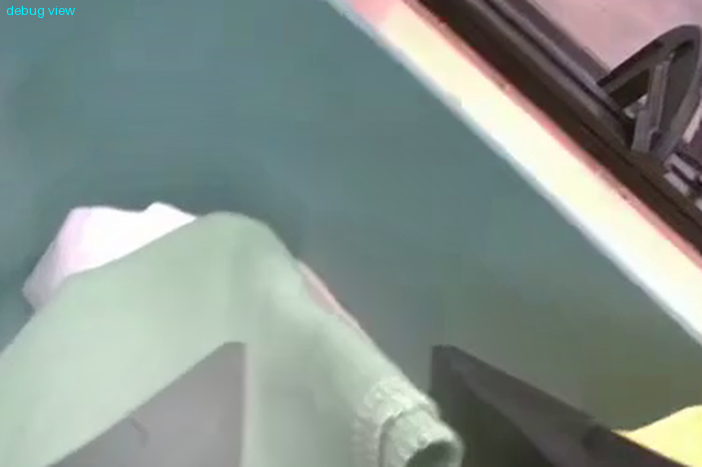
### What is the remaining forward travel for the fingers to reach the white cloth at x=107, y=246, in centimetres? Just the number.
4.3

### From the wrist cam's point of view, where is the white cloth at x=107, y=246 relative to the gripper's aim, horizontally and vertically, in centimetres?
left: 5.3 / up: 0.8

